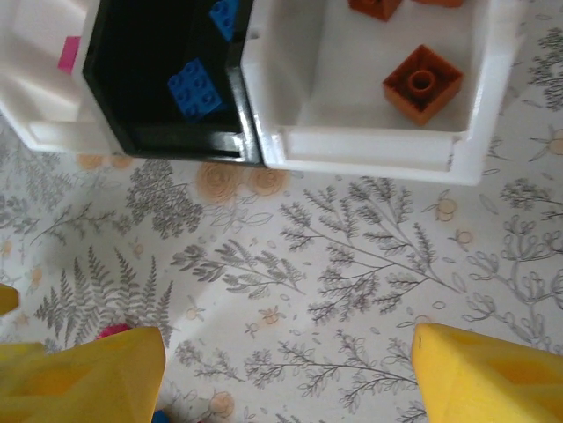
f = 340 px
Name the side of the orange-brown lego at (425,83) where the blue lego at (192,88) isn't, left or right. Right.
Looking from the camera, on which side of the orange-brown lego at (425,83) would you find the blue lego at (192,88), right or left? Left.
